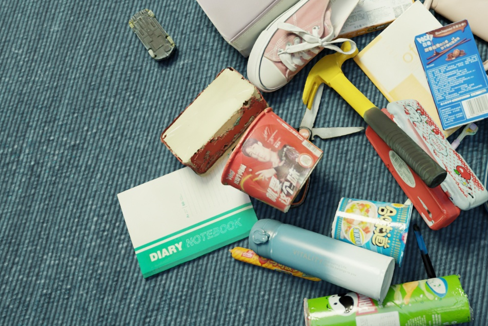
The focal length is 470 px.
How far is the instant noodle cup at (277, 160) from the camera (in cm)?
71.0
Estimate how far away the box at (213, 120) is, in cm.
76.5
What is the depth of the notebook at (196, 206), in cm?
78.5
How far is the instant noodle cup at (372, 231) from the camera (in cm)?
72.3
